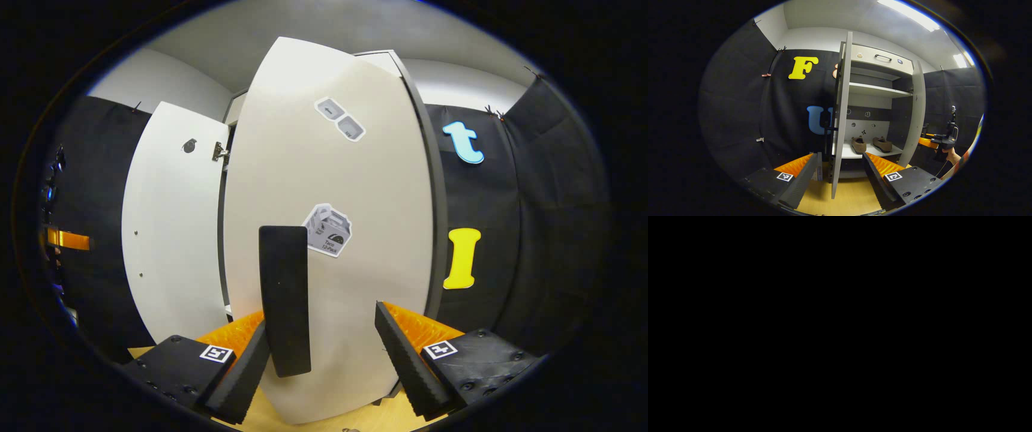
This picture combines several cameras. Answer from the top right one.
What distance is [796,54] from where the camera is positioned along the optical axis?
0.888 metres

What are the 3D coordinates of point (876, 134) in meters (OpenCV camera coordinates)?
(0.338, 0.259, 0.809)

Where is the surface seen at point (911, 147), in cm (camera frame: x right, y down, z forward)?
(46.0, 28.2, 44.2)

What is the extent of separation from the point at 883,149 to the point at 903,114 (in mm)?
328

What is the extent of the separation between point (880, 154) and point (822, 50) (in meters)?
1.334

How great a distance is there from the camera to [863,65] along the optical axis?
21.58 inches

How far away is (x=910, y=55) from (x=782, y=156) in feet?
10.502

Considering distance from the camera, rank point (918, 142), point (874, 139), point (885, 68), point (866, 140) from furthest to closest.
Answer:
point (866, 140)
point (874, 139)
point (885, 68)
point (918, 142)

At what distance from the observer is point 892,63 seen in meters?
0.510

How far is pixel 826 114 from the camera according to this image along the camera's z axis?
965 millimetres

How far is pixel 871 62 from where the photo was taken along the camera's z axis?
1.662 ft

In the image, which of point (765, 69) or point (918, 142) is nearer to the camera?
point (918, 142)

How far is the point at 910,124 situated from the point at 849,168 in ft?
1.886

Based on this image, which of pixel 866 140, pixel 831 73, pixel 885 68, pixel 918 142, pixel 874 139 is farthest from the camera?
pixel 831 73

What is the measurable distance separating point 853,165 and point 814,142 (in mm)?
504

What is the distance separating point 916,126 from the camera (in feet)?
1.465

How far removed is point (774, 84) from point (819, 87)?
1.688 ft

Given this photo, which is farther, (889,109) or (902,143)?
(889,109)

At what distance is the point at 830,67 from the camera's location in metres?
0.971

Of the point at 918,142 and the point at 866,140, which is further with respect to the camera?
the point at 866,140

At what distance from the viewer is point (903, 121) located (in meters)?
0.597

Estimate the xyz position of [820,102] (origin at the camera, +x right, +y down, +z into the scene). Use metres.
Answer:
(-0.192, -0.087, 0.954)

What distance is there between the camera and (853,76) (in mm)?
791
